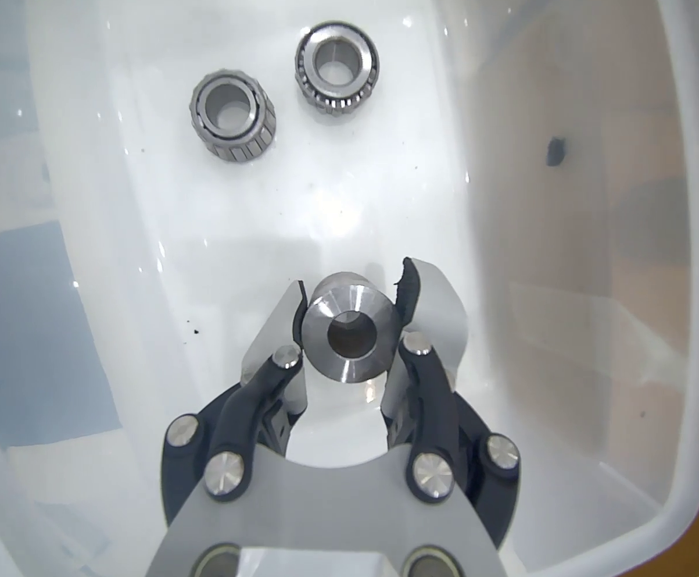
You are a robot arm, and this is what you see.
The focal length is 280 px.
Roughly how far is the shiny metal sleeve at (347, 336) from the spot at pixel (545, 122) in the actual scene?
Approx. 4.3 inches
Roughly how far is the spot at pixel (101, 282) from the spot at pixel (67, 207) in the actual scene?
Approx. 1.6 inches
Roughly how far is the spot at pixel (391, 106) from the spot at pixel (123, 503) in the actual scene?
Approx. 11.2 inches
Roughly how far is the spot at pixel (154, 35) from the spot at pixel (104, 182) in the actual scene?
Approx. 3.0 inches
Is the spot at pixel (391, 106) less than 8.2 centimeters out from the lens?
No
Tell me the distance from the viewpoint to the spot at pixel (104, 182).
Approx. 5.1 inches
